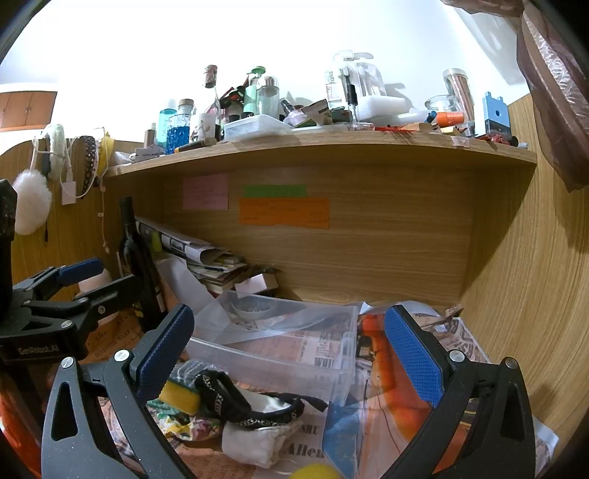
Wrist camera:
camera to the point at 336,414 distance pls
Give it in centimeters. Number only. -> 23.2
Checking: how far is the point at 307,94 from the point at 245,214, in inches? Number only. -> 12.4
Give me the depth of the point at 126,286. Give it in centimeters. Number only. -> 11.8
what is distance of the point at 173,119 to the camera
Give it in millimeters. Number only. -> 325
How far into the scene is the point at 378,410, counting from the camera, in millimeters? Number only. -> 228
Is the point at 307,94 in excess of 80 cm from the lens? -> No
